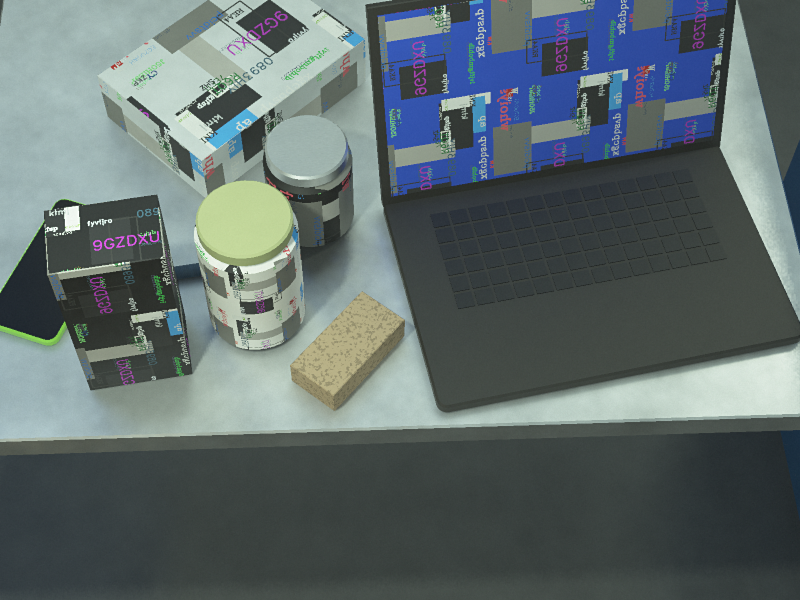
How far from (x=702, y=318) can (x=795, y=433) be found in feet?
2.135

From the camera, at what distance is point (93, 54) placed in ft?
4.727

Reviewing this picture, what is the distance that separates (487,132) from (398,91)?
10.3cm

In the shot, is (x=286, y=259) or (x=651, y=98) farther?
(x=651, y=98)

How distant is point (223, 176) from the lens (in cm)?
132.9

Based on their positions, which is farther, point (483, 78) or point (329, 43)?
point (329, 43)

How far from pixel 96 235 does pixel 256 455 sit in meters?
0.828

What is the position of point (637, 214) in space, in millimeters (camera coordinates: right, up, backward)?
(230, 83, -1316)

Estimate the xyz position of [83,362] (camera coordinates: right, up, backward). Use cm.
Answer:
(-27.5, -5.4, -117.7)

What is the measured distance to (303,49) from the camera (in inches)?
53.61

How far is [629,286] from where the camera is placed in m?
1.271

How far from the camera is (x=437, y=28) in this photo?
1.211 metres

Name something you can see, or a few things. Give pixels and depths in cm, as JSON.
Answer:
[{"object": "box", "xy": [231, 83], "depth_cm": 133.6}]

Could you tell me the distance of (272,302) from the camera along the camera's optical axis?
1180 millimetres

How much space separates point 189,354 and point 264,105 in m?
0.263

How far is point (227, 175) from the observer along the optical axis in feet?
4.374

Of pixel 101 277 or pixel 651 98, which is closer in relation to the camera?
pixel 101 277

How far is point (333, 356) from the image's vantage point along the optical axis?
3.958ft
